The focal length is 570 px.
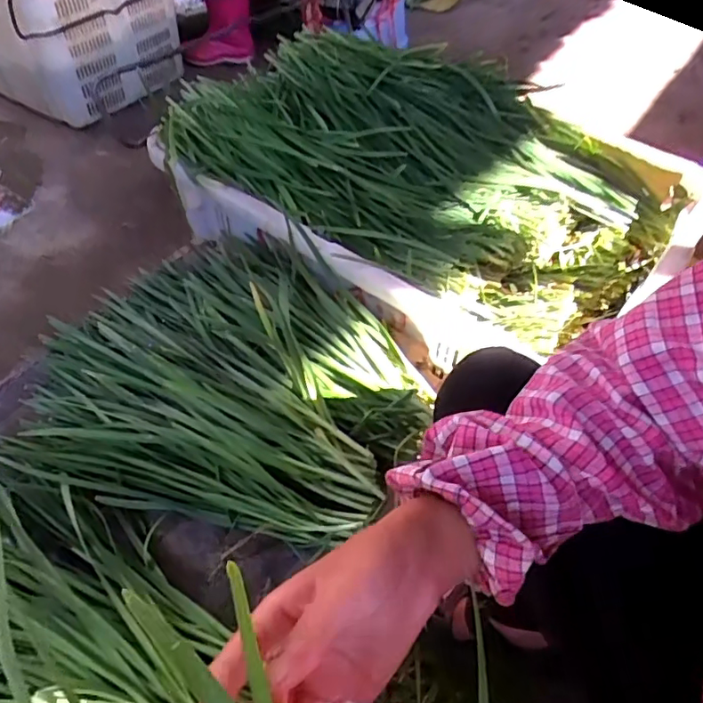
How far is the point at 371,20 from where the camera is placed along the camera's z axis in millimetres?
1580

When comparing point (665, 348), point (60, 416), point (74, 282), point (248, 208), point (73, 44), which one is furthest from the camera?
point (73, 44)

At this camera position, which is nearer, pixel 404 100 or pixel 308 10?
pixel 404 100

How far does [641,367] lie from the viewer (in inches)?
12.53

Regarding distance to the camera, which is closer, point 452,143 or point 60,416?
point 60,416

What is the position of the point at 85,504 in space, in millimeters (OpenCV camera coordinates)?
(-240, 138, 512)

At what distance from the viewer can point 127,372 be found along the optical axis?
0.58 meters

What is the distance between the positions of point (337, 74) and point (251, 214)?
0.27m

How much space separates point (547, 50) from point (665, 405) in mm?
1915

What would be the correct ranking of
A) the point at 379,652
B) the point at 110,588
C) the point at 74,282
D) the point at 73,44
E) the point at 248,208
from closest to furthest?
the point at 379,652 → the point at 110,588 → the point at 248,208 → the point at 74,282 → the point at 73,44

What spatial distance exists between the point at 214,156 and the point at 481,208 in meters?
0.34

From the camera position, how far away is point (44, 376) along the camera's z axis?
0.61 metres

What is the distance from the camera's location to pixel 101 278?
3.602 ft

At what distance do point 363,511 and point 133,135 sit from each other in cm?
126.6

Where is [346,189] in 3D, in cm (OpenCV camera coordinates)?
(-0.6, -20.9, 72.7)

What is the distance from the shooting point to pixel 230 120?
0.71m

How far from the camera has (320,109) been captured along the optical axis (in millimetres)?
764

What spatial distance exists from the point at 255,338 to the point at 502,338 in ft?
0.89

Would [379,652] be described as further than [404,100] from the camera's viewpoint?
No

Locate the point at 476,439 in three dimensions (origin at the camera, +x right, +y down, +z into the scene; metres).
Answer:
(0.066, 0.047, 0.300)

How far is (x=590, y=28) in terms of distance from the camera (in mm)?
2015

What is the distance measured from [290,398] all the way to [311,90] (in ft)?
1.54

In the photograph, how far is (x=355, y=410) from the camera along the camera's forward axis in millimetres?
525
